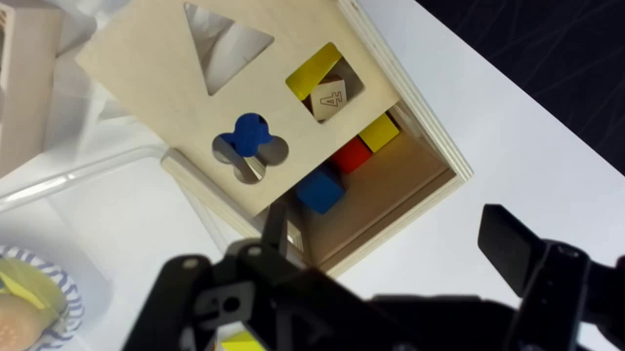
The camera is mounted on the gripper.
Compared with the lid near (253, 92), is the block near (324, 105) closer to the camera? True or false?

False

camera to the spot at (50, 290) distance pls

32.9 centimetres

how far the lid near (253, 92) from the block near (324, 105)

9.8 centimetres

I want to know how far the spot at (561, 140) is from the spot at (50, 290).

53.9 centimetres

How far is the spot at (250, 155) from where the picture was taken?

23.8 centimetres

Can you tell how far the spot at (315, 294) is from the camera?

8.8 centimetres

